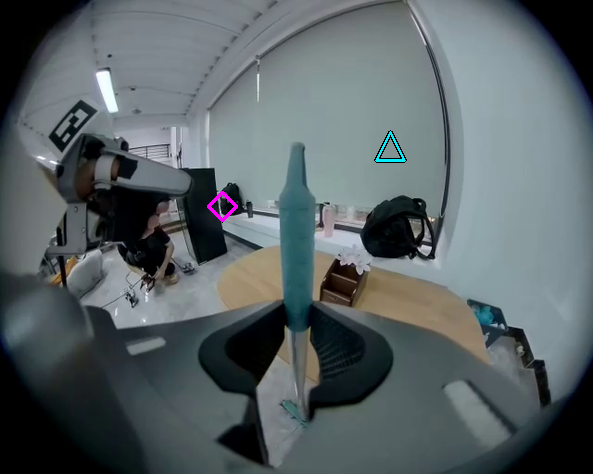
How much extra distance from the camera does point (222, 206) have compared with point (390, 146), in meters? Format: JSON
{"estimate_m": 1.21}

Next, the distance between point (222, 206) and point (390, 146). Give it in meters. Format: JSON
{"estimate_m": 2.14}

